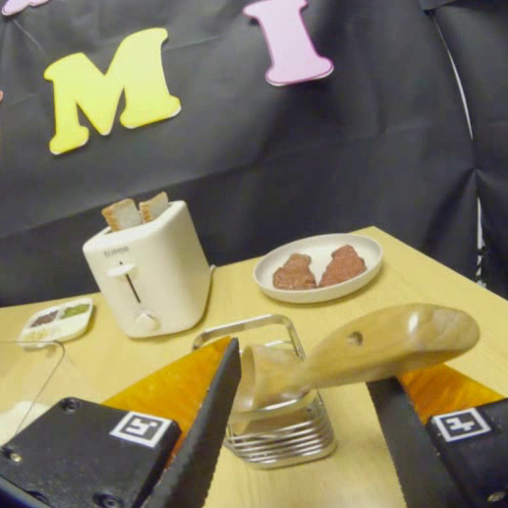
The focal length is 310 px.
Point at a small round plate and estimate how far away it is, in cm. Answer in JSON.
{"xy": [321, 245], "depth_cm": 54.1}
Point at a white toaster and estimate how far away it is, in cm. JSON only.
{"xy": [146, 257], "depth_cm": 33.8}
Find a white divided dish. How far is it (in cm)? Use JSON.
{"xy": [59, 328], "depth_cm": 38.4}
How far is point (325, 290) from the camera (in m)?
0.378
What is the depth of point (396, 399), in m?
0.087
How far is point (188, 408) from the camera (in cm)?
8.2
